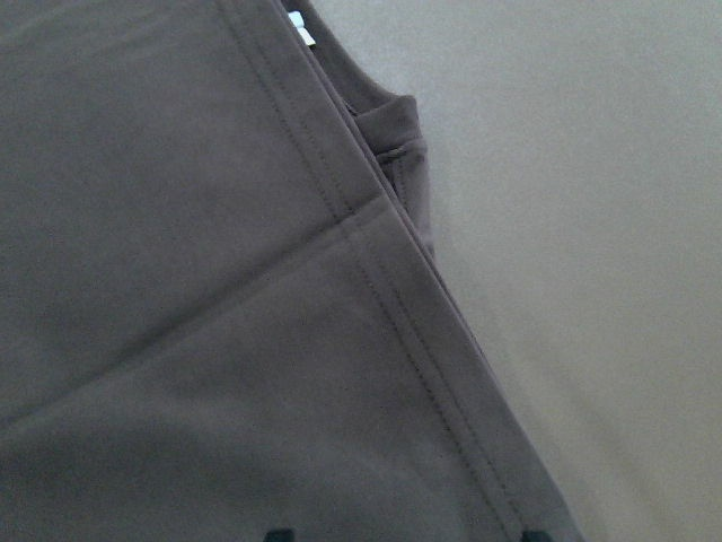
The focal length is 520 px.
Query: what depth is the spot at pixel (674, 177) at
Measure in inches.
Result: Roughly 7.7 in from the viewpoint.
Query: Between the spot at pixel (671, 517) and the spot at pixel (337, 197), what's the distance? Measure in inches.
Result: Just about 6.1 in.
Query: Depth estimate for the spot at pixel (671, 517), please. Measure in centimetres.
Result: Depth: 16.3 cm.
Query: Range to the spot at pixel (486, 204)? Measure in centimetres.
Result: 19.6 cm, roughly.
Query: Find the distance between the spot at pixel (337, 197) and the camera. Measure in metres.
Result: Roughly 0.198 m from the viewpoint.
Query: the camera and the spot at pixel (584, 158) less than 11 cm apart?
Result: No
